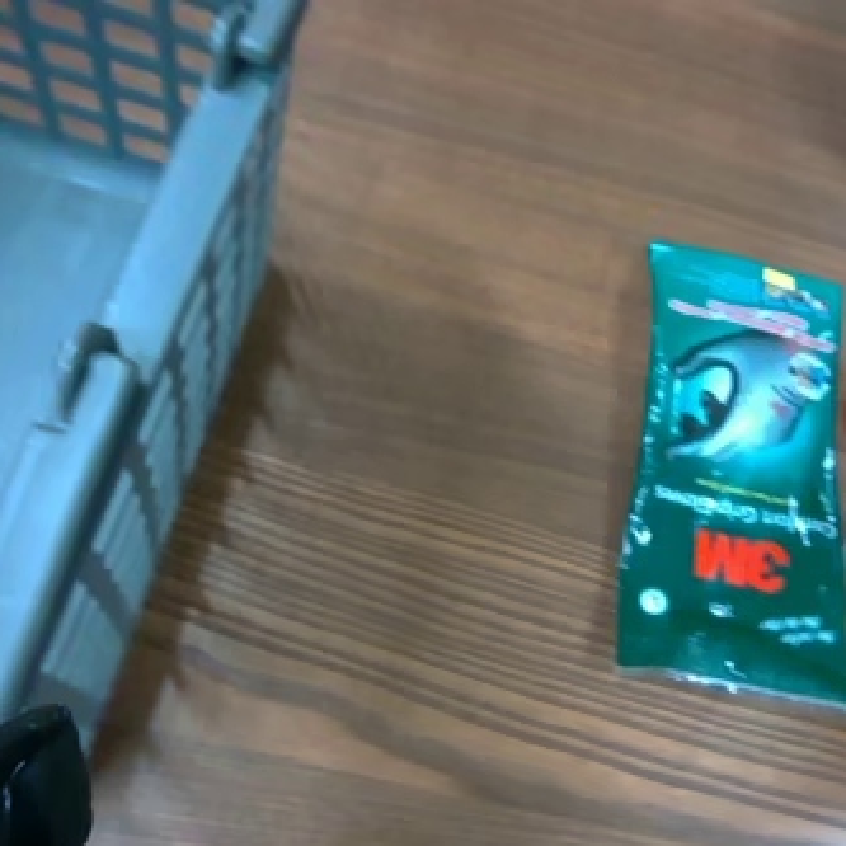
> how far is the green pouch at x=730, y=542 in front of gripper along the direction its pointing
13.4 inches
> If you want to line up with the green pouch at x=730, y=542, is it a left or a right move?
right
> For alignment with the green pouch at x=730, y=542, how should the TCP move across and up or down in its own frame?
5.6 inches right, 7.2 inches down
